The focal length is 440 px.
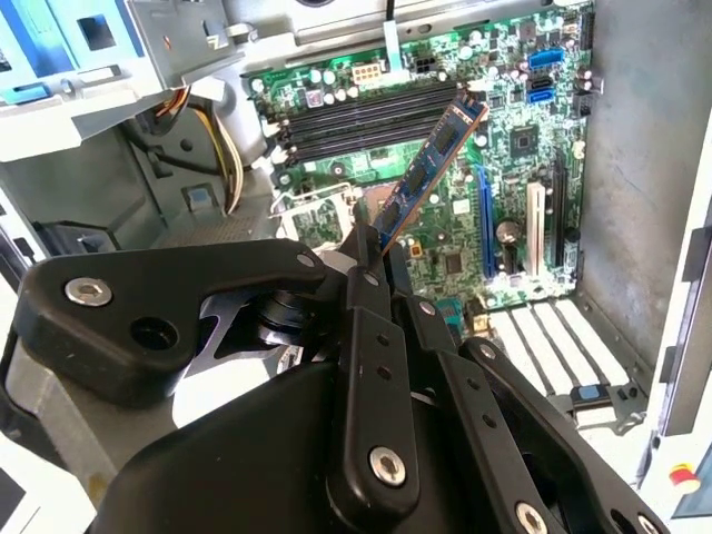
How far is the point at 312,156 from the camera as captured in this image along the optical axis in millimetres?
339

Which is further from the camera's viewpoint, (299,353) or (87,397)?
(299,353)

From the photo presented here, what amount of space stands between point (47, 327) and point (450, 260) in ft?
1.160

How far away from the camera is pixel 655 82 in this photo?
9.99 inches

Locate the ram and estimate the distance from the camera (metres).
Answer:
(428, 168), 0.147 metres

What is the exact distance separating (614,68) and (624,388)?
0.225m

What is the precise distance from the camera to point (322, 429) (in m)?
0.072

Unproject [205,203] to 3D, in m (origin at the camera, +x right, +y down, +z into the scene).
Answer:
(-0.126, -0.053, 0.371)

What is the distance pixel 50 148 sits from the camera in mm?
197

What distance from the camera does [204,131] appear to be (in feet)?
1.119

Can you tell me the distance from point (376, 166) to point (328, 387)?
28.7 centimetres

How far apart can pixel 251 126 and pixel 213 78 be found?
2.06 inches

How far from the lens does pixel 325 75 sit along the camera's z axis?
1.007 feet

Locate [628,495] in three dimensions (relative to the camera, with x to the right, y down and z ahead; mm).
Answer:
(51, 43, 82)

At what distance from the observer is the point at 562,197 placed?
357 millimetres

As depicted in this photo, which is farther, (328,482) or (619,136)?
(619,136)

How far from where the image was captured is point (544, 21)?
299 mm

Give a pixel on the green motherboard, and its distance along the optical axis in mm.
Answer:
(445, 213), 370 mm

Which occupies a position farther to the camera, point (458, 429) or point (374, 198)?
point (374, 198)
